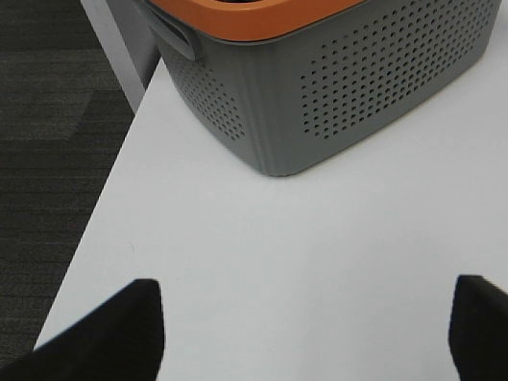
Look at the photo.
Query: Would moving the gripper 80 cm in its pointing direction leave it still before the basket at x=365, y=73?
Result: no
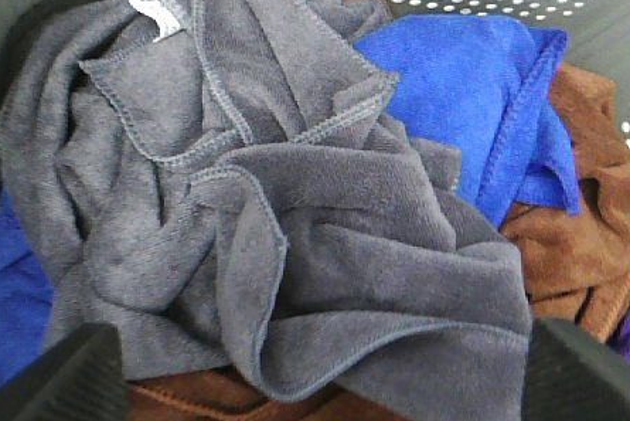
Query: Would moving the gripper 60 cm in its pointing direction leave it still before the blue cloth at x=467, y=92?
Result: no
